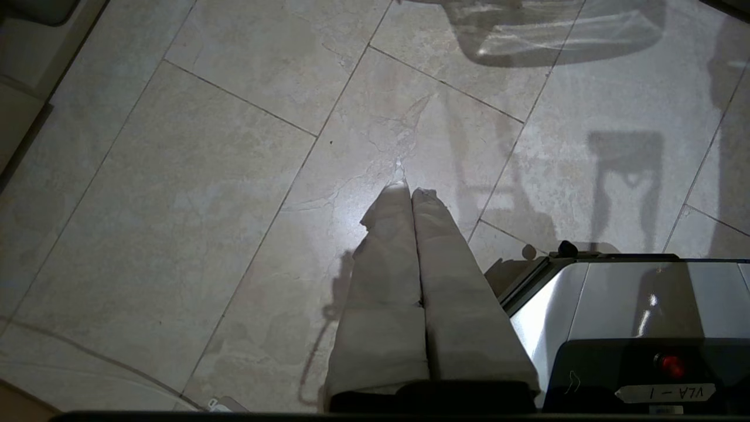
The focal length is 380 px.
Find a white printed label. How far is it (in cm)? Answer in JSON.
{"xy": [665, 392], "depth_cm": 44.9}
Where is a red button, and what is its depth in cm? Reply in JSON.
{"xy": [671, 363], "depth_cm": 44.6}
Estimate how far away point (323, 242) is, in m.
0.707
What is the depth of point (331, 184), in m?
0.716
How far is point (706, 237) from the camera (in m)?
0.709
